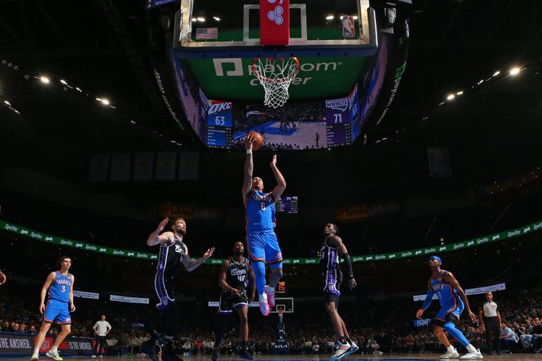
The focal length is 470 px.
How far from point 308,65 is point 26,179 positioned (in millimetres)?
21068

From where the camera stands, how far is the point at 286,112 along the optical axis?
14027mm

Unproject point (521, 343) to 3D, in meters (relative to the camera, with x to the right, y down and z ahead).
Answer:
(8.44, 5.47, 15.75)

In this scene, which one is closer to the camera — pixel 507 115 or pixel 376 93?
pixel 376 93

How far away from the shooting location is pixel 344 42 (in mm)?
6772

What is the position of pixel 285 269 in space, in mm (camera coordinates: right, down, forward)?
(1053, 6521, 34478)

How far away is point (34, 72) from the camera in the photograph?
51.4 ft

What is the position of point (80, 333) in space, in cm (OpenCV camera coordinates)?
(-825, 664, 2035)

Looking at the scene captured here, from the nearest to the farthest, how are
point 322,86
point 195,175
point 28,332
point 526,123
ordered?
point 322,86
point 28,332
point 195,175
point 526,123

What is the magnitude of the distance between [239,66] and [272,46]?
19.7ft

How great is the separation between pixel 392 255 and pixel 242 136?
1995 centimetres

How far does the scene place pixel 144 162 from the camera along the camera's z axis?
66.6ft

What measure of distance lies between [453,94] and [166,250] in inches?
569

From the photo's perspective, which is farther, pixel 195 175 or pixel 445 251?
pixel 445 251

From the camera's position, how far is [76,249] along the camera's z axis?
2923 centimetres

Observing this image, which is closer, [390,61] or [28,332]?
[390,61]

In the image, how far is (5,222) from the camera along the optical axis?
23.3 m

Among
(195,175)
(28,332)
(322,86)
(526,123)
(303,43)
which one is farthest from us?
(526,123)

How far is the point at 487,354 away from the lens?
12240 mm

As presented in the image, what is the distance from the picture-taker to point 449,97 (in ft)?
58.1

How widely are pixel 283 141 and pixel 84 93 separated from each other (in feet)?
27.0

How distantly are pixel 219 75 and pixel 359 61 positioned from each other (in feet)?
12.7

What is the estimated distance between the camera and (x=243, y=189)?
278 inches
